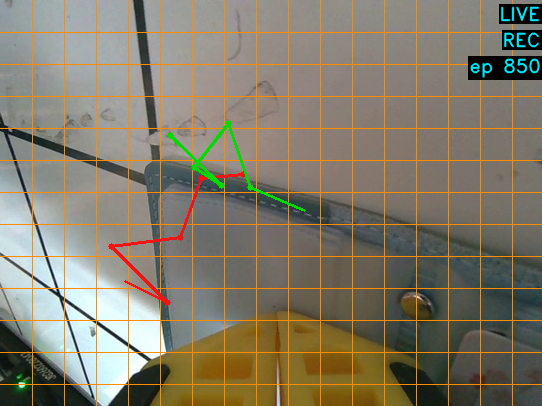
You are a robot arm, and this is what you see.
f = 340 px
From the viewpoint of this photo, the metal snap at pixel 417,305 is 69 mm away.
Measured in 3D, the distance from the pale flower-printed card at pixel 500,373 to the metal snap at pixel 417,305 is 19 mm.
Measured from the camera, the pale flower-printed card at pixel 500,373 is 65 mm away.
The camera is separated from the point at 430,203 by 63 mm.
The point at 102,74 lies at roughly 100 mm from the camera.
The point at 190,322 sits 123 mm from the camera.
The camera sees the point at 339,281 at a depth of 79 mm.
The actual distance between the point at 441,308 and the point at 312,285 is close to 29 mm.
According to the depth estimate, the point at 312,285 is 84 mm from the camera.
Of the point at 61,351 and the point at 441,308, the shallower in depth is the point at 441,308.
